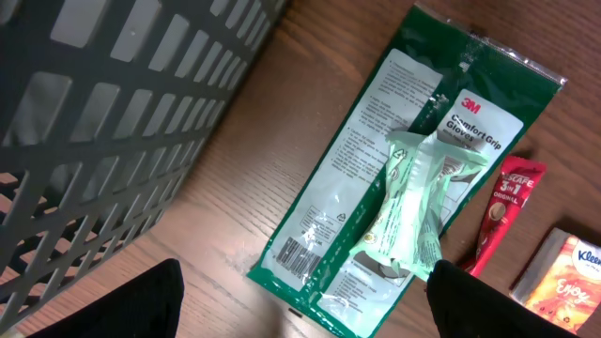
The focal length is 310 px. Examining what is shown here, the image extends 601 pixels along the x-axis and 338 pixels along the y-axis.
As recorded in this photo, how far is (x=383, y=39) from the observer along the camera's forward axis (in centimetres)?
27.7

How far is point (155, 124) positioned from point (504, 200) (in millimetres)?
277

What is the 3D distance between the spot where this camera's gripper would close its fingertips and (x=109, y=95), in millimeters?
98

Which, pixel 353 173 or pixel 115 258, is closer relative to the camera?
pixel 353 173

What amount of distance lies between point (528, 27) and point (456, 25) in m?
0.060

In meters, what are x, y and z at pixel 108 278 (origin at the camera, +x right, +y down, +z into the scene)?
(-0.220, 0.124, 0.344)

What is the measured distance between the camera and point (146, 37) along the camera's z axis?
11.6cm

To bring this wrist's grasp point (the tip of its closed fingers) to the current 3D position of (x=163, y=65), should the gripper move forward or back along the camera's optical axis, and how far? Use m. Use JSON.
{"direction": "forward", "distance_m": 0.042}

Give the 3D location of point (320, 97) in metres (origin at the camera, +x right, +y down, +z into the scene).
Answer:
(0.018, -0.068, 0.290)

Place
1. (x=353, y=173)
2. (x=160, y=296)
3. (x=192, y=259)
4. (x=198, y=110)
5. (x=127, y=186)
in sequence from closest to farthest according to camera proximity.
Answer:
(x=160, y=296)
(x=127, y=186)
(x=198, y=110)
(x=353, y=173)
(x=192, y=259)

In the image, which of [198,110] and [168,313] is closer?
[168,313]

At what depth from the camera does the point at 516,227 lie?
27.8 cm

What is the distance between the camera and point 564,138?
0.869 feet

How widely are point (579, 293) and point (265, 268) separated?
273 mm

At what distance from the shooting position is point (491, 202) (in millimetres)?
273

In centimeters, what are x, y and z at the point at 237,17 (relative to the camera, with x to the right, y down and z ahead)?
(-3.8, -8.9, 17.8)

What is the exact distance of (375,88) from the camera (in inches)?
10.68

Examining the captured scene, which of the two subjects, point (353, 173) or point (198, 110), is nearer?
point (198, 110)

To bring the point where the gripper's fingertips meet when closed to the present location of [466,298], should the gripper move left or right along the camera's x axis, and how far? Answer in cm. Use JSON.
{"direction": "right", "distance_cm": 4.1}

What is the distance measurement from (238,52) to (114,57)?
0.120 m

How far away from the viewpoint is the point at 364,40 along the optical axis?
10.99 inches

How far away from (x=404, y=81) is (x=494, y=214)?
0.141m

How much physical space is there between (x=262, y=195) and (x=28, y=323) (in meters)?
0.338

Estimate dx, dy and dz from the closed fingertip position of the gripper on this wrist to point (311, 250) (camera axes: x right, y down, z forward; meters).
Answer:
(0.010, 0.044, 0.197)

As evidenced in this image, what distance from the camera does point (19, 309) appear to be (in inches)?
5.89

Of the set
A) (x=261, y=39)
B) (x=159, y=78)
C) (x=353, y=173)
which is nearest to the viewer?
(x=159, y=78)

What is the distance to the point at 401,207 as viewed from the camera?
23.7 centimetres
